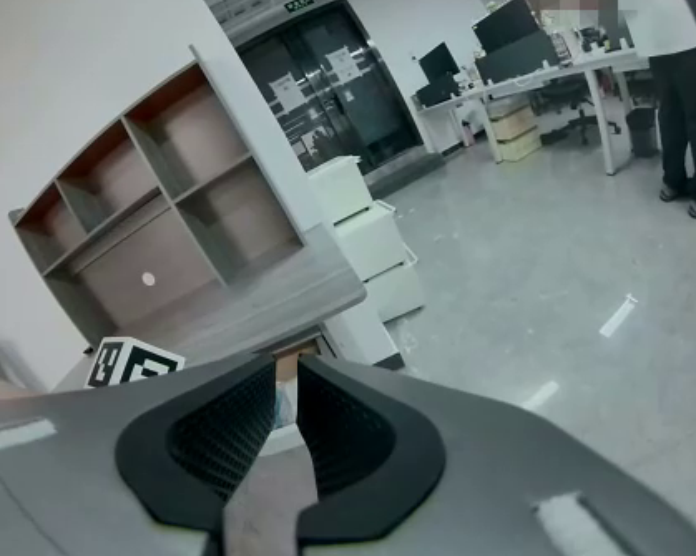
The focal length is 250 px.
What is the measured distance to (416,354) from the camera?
1094 millimetres

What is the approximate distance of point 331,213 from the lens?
1.17 metres

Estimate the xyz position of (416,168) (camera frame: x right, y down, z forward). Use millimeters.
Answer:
(946, -1407, 3158)

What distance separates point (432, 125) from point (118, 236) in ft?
12.69

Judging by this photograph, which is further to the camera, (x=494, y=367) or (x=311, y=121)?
(x=311, y=121)

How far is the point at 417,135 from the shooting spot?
10.808 ft

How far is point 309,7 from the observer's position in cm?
216.1

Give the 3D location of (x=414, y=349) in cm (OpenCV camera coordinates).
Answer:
(29.1, 31.1, 111.9)

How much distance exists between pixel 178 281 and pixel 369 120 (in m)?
3.38

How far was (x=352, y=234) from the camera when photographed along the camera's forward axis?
109.5 cm

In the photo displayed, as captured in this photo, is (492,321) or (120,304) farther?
(492,321)

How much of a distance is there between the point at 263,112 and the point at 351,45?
3.40 meters

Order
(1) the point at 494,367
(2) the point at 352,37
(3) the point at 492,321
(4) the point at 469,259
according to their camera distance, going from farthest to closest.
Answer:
(2) the point at 352,37
(4) the point at 469,259
(3) the point at 492,321
(1) the point at 494,367

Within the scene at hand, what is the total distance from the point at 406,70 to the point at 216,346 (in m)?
4.01

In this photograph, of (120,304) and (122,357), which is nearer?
(122,357)

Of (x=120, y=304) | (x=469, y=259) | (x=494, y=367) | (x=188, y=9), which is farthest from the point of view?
(x=469, y=259)

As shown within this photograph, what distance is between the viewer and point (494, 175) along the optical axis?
2.19 meters

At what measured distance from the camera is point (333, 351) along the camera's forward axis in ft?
1.47

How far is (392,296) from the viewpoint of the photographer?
1261 millimetres

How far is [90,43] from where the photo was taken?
0.30 m

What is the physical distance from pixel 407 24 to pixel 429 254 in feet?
11.49

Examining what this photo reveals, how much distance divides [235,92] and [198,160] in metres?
0.23

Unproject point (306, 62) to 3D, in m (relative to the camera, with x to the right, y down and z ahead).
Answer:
(-0.424, -2.892, 2.607)
